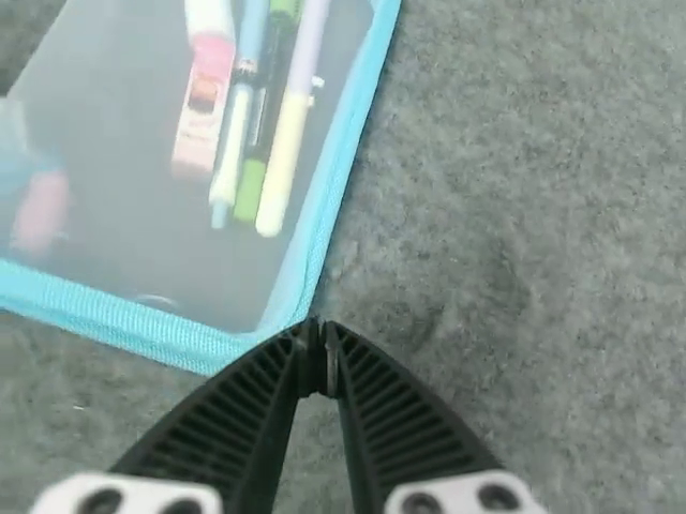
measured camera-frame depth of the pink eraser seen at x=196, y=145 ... 21 centimetres
